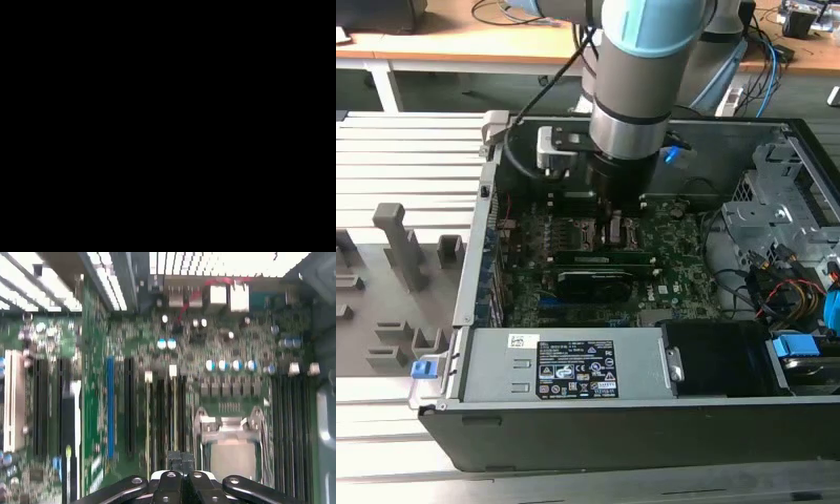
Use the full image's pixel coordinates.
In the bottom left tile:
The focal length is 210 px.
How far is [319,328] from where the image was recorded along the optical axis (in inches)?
7.96

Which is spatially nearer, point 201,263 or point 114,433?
point 201,263

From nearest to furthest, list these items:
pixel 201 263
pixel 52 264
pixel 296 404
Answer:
1. pixel 52 264
2. pixel 201 263
3. pixel 296 404

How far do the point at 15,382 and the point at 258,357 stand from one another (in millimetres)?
230

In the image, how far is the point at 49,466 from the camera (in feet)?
0.631

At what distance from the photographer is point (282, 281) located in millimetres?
191

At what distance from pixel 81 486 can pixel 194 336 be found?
0.156 metres

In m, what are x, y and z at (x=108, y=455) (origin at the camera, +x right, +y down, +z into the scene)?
(-0.054, 0.069, 0.192)

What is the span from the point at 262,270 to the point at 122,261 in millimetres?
120

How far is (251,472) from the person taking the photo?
0.198 m

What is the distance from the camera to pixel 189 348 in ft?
0.673

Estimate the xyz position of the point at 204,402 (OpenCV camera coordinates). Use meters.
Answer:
(0.036, 0.021, 0.203)

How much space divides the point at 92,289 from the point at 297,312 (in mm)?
202

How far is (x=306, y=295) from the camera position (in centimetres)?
21.3

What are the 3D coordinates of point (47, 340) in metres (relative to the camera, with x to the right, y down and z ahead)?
(-0.114, -0.039, 0.197)

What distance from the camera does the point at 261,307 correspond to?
213 millimetres

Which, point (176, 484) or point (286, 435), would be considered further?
point (286, 435)

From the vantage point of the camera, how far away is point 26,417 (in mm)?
191

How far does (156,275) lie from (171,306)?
31 millimetres

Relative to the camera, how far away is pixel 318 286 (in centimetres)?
16.7

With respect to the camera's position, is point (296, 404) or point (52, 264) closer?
point (52, 264)

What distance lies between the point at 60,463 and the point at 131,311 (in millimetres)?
159

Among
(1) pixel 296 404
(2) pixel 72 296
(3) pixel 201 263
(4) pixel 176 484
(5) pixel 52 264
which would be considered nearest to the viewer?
(4) pixel 176 484
